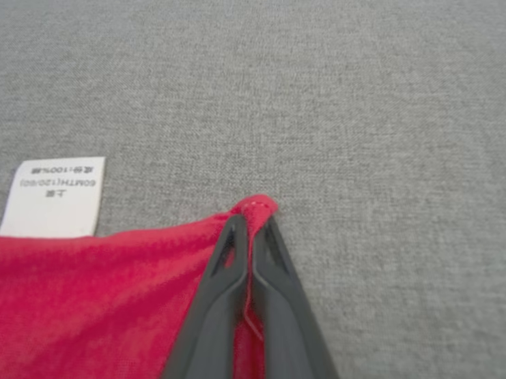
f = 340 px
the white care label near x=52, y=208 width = 3 centimeters
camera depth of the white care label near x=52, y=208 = 10 centimeters
